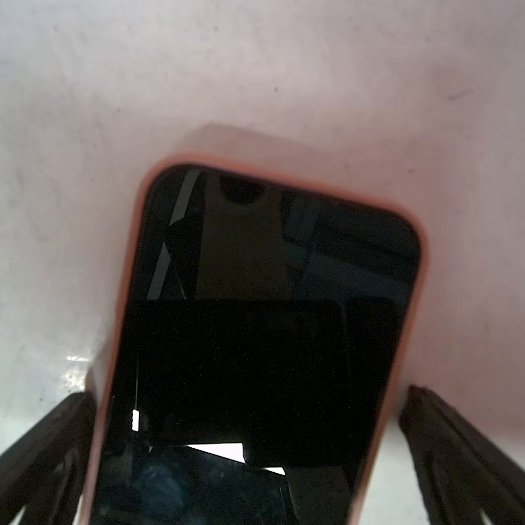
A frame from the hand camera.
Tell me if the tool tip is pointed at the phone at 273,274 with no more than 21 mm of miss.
nope
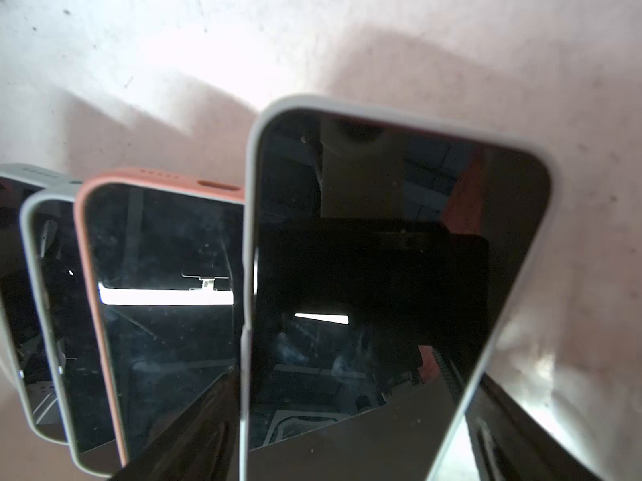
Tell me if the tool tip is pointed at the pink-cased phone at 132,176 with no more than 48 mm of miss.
nope
